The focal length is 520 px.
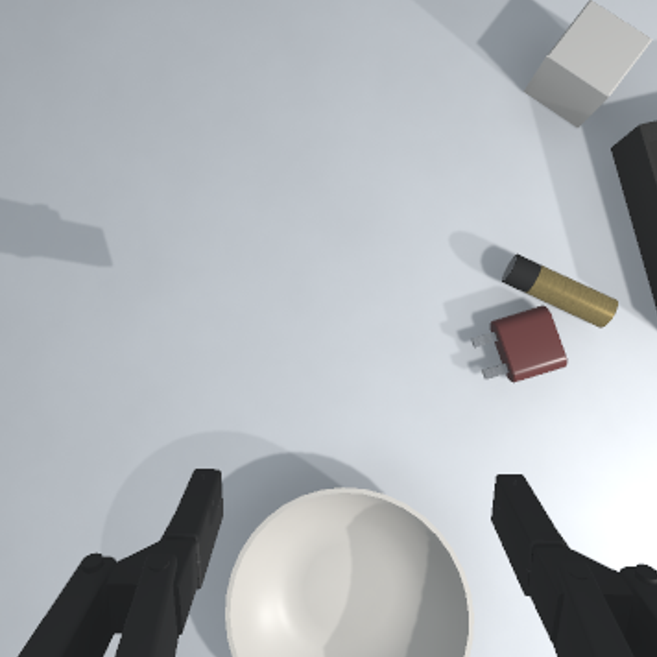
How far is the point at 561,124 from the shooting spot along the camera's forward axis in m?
0.362

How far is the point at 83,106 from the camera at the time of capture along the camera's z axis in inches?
14.91

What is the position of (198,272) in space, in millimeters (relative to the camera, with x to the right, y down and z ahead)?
(-94, -42, 368)

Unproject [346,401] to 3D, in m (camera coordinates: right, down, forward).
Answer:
(0.011, 0.049, 0.359)

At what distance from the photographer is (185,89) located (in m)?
0.376

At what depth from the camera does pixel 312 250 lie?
0.365 metres

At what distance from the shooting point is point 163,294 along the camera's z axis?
1.208 ft

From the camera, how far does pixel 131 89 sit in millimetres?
378

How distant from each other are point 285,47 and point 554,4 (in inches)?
7.71

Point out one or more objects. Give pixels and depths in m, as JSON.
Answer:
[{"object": "battery", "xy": [560, 290], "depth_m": 0.336}, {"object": "bowl", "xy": [349, 617], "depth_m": 0.347}, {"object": "block", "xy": [587, 63], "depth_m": 0.318}, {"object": "charger", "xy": [525, 346], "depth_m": 0.337}]

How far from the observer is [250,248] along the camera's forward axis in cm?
36.7

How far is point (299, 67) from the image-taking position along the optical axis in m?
0.373
